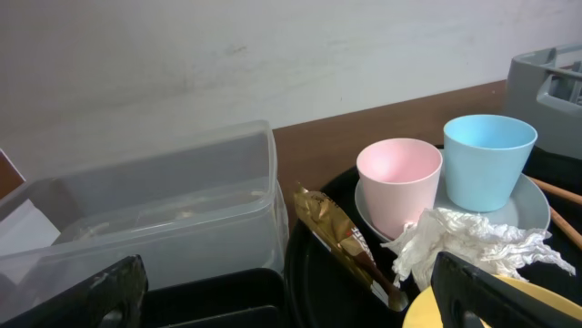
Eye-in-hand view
Considering only the image's vertical axis, the way the pale plate at pixel [524, 213] lies from the shallow black tray at pixel [332, 302] is up.
From the shallow black tray at pixel [332, 302], the jaws are off to the left as seen in the photo.
For the white tissue to get to the brown snack wrapper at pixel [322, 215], it must be dragged across the image to the left.
